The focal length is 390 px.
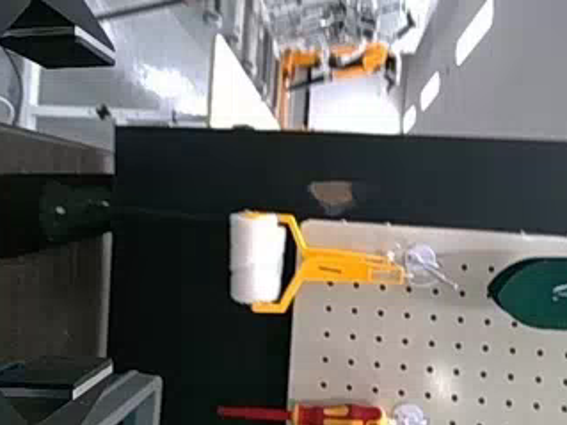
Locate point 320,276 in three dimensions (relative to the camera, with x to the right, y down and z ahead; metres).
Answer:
(0.035, 0.059, 0.355)

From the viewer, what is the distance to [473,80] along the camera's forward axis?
3.33 metres

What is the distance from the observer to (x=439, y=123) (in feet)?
12.79

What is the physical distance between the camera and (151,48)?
2.04m

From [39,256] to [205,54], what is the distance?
2.65 m

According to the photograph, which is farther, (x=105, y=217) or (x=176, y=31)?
(x=176, y=31)

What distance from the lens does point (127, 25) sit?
1798 mm

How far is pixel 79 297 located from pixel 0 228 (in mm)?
153

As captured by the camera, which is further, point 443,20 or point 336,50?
point 336,50

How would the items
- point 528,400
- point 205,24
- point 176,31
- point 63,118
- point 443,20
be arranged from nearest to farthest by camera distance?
point 528,400, point 63,118, point 176,31, point 205,24, point 443,20

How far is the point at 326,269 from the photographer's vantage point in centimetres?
35.6

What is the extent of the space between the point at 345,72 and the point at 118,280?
5160mm

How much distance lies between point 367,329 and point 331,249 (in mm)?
98

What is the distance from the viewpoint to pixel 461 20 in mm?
3720

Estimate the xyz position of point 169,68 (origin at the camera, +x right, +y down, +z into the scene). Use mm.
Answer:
(-653, -832, 2246)

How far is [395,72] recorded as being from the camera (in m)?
5.39

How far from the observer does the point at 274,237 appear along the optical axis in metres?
0.36

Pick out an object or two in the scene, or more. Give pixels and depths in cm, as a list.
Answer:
- yellow handle [342,264]: 35.2 cm
- white roll [258,258]: 34.6 cm
